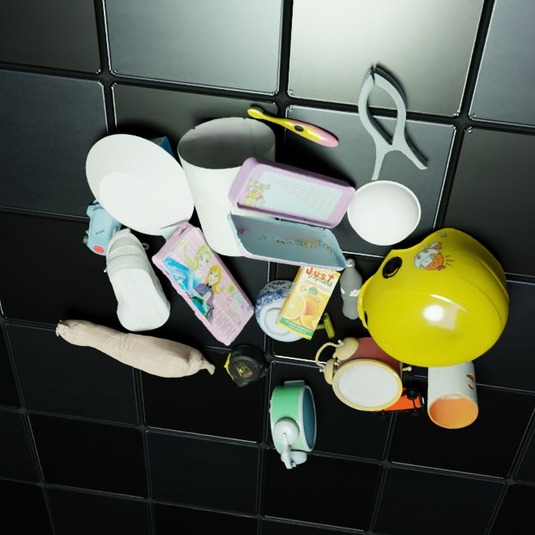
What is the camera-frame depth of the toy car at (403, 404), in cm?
134.4
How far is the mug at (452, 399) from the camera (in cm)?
127.3
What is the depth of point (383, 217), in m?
1.093
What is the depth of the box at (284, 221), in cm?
103.6
